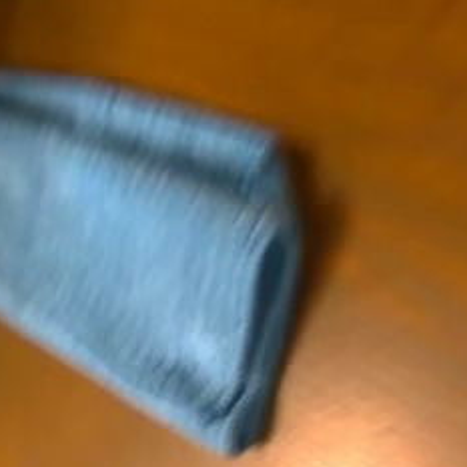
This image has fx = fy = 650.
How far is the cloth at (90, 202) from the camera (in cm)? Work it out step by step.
Physical size ≈ 12.5 cm
Edge pixels: (48, 348), (124, 88)
Size in pixels = sqrt((124 - 48)^2 + (348 - 88)^2) = 271 px
Depth = focal length * physical size / size in pixels = 650 * 12.5 / 271 = 30.0 cm
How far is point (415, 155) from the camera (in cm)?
20.3
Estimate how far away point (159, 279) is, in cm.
26.4
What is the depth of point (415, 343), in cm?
20.1
